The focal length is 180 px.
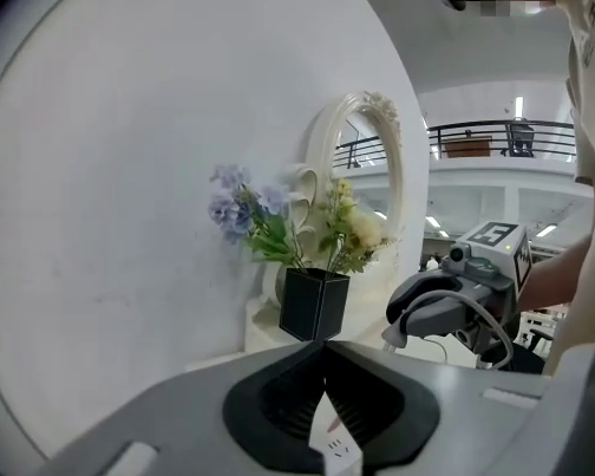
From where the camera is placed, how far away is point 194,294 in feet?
1.037

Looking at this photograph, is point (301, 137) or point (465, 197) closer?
point (301, 137)

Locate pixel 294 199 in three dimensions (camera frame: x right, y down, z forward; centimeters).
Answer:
(-0.7, -8.1, 37.1)

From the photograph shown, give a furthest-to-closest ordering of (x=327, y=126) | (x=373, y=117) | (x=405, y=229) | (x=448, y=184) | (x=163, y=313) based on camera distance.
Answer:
(x=448, y=184), (x=405, y=229), (x=373, y=117), (x=327, y=126), (x=163, y=313)

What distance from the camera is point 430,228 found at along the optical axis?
15.116 feet

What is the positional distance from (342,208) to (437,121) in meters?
5.512

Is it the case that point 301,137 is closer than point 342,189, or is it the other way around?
point 342,189

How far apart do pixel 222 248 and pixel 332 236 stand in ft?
0.728

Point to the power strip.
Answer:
(339,443)

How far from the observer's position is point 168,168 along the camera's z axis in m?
0.283

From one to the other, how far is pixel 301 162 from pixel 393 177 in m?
0.540

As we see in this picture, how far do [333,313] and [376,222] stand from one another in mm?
207

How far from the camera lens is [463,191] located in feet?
9.369

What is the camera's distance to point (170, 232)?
293 millimetres

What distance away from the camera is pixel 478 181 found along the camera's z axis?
7.951 ft

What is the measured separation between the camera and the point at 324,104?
46.0 cm

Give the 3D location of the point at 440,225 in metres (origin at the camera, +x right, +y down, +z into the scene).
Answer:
(4.350, -0.493, 4.409)

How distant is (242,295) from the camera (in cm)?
36.7
